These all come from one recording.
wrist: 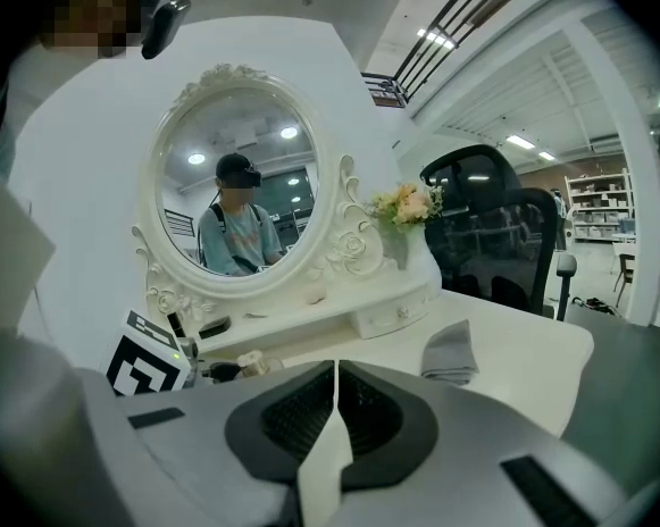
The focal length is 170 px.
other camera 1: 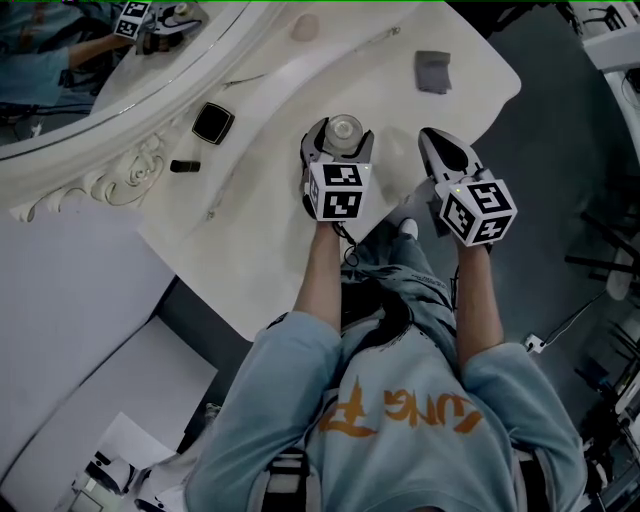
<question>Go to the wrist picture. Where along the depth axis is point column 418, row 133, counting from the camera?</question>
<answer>Roughly 203.9 centimeters from the viewpoint.</answer>
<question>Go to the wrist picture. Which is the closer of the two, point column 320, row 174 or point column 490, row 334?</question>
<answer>Point column 490, row 334 is closest.</answer>
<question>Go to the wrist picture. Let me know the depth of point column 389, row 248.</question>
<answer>Its depth is about 43.6 centimeters.</answer>
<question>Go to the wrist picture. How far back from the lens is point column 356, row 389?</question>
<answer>Looks like 7.7 centimeters.</answer>
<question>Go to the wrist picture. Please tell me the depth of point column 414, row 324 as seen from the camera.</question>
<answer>Roughly 32.6 centimeters.</answer>
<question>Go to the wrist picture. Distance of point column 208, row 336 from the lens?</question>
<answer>The depth is 30.6 centimeters.</answer>
